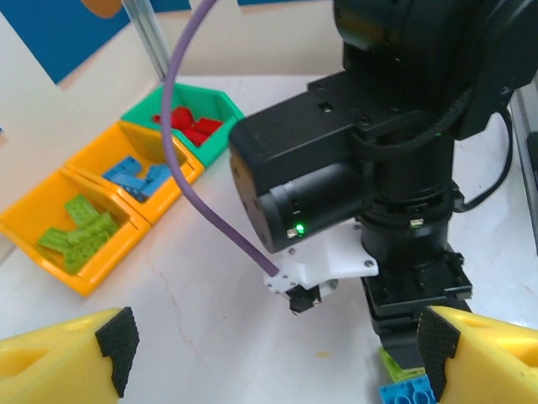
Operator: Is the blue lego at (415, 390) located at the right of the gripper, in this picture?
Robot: Yes.
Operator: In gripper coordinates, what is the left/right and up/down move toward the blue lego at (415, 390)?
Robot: Right: 123 mm, then down: 196 mm.
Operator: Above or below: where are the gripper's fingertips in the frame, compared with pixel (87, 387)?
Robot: Above.
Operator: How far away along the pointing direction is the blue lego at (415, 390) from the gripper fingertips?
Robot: About 115 mm.
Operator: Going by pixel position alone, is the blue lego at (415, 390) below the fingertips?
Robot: Yes.
